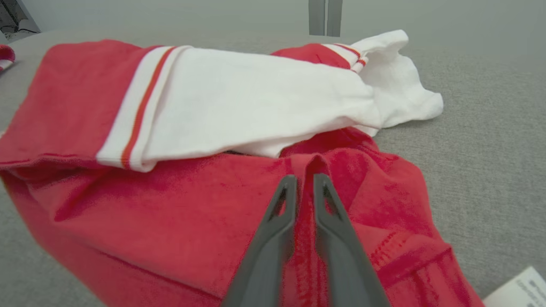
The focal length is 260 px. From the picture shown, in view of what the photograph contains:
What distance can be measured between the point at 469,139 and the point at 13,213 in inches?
12.43

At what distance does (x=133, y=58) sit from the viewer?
0.502 feet

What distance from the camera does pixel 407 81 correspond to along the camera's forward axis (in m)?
0.197

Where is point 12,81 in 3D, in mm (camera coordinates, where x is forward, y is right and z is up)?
(324, -308, 85)

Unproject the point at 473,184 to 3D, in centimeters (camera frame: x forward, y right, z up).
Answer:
(15.1, 12.3, -1.9)

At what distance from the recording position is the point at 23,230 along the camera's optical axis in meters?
0.169

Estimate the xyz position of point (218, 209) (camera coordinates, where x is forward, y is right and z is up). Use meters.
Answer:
(0.124, -0.025, -0.026)

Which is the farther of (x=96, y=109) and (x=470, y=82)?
(x=470, y=82)

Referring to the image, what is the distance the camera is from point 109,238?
0.392 ft

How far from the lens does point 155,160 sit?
0.125m

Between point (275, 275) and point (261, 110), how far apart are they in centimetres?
9.3

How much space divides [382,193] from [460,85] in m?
0.181

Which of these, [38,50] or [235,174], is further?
[38,50]

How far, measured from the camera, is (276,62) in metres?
0.157

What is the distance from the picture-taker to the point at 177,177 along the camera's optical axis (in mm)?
135

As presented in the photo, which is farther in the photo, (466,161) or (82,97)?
(466,161)

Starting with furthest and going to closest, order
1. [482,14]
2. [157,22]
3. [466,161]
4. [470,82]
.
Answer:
[157,22]
[482,14]
[470,82]
[466,161]

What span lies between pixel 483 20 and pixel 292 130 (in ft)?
2.037

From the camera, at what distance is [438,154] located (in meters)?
0.169

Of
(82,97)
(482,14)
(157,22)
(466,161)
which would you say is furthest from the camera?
(157,22)

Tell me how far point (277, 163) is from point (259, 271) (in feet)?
0.229

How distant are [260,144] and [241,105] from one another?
0.079ft

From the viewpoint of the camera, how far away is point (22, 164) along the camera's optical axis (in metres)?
0.121
